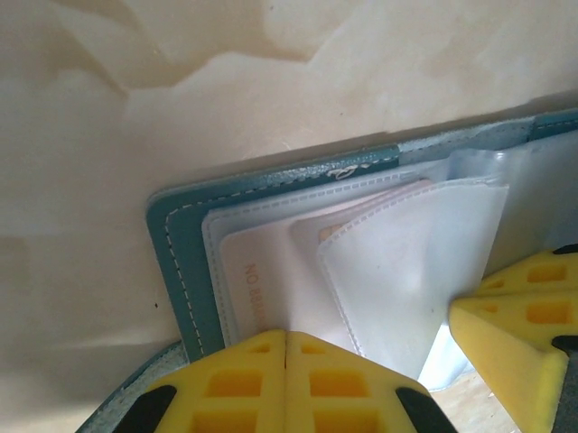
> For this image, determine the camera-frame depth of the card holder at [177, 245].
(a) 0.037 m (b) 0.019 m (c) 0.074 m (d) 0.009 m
c
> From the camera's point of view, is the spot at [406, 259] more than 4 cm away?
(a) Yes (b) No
a
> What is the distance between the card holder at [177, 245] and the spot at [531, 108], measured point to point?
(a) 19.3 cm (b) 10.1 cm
b
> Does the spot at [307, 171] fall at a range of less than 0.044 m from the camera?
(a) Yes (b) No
b
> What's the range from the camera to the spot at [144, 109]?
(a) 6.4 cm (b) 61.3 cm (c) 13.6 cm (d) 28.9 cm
a
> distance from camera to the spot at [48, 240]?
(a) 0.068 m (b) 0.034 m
a
